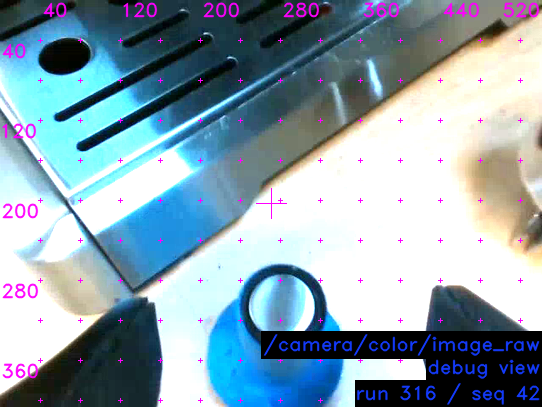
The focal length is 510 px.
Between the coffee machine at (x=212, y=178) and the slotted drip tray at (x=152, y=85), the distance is 0.041 m.
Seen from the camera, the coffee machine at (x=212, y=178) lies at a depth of 0.186 m.
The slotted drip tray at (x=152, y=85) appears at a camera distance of 0.189 m.
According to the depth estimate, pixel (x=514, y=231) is 0.232 m from the camera.
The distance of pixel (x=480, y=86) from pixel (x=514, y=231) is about 0.085 m.
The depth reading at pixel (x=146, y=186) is 0.173 m.
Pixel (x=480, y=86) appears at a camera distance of 0.271 m.
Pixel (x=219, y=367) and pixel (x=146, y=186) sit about 0.070 m from each other.
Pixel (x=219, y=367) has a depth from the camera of 0.187 m.
